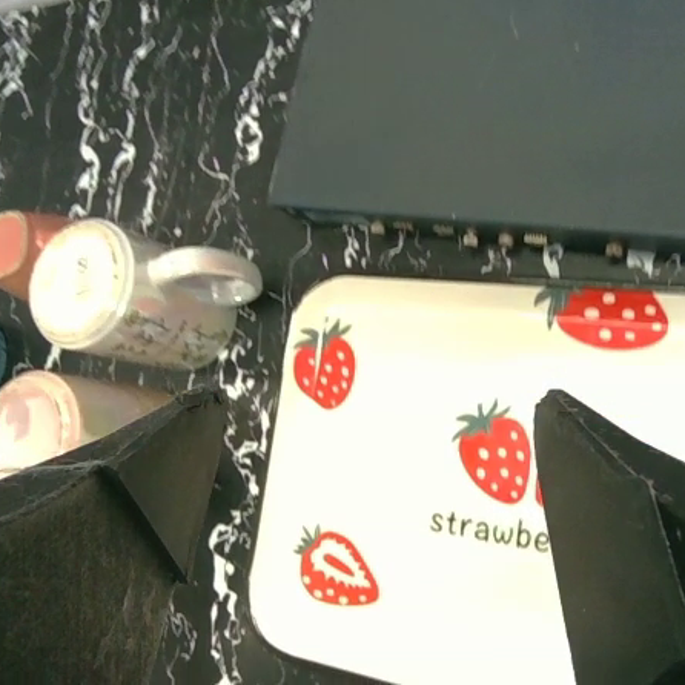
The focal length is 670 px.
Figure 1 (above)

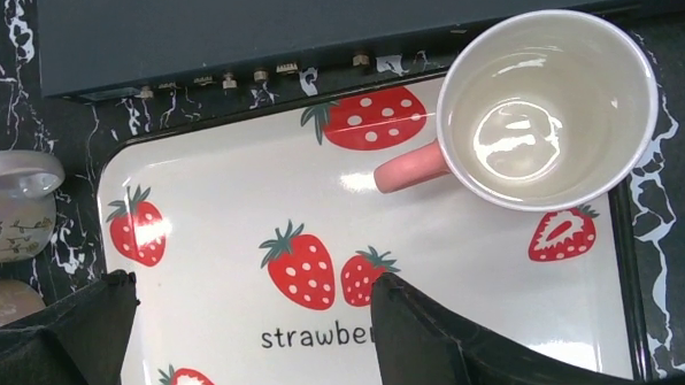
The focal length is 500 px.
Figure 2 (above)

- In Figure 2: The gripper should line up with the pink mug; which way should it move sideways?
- Right.
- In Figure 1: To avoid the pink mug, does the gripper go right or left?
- Right.
